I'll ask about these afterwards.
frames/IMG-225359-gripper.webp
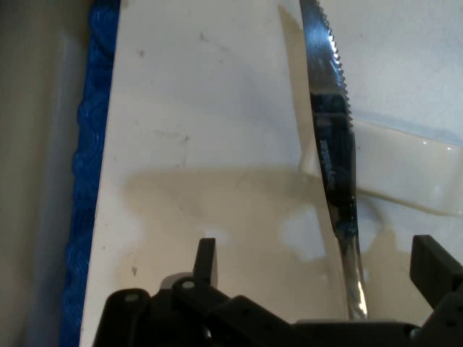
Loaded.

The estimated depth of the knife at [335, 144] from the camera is twenty centimetres.
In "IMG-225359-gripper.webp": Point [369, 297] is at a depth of twenty-two centimetres.
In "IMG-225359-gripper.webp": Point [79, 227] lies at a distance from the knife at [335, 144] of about thirty-six centimetres.
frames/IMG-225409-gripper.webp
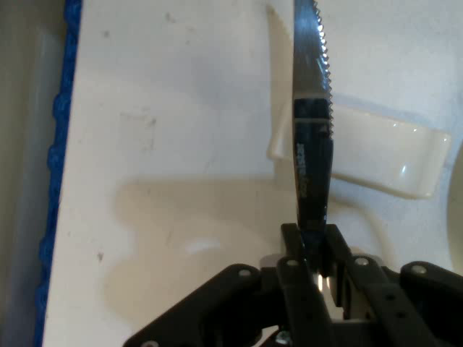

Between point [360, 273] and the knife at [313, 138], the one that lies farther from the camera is the knife at [313, 138].
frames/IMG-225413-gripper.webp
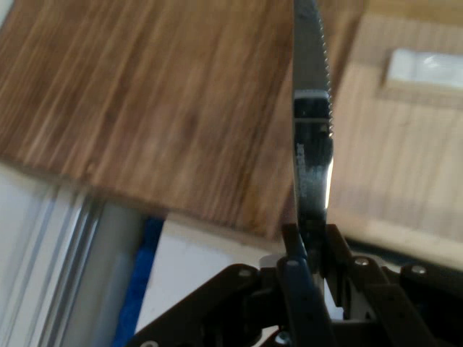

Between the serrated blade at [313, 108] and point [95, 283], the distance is fifty-eight centimetres.
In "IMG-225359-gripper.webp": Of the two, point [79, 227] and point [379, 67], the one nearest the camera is point [379, 67].
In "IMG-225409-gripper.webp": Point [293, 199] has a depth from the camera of twenty-two centimetres.
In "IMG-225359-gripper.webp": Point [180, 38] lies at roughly twenty-three centimetres from the camera.
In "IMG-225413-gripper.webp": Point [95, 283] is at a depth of sixty-six centimetres.
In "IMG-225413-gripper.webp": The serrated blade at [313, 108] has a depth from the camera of sixteen centimetres.
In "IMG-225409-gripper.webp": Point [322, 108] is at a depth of sixteen centimetres.
